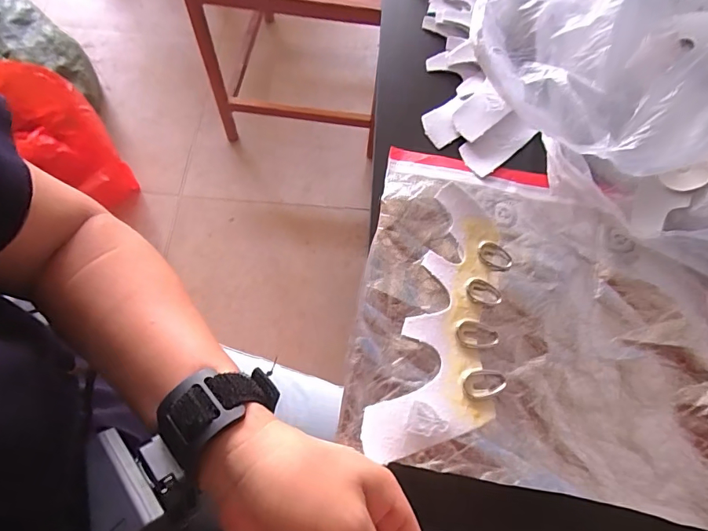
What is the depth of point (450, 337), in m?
0.33
